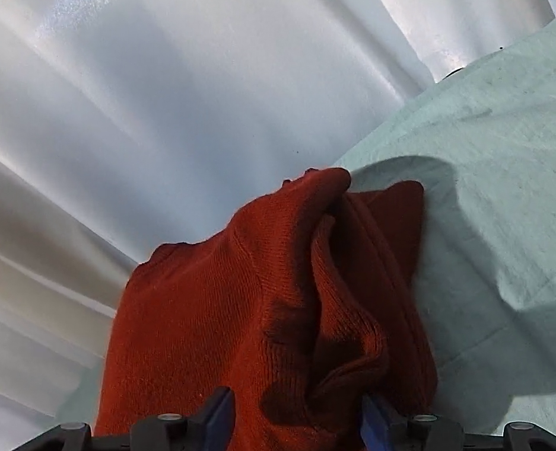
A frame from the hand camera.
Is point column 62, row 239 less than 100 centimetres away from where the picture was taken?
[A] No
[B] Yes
[B] Yes

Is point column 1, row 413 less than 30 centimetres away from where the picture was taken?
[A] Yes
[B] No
[B] No

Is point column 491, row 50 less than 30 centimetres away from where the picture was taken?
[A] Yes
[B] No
[B] No

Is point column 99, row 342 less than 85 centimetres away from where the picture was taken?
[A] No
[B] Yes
[B] Yes

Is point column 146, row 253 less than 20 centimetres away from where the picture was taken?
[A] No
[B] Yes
[A] No

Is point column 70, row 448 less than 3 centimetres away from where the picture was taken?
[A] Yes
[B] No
[B] No

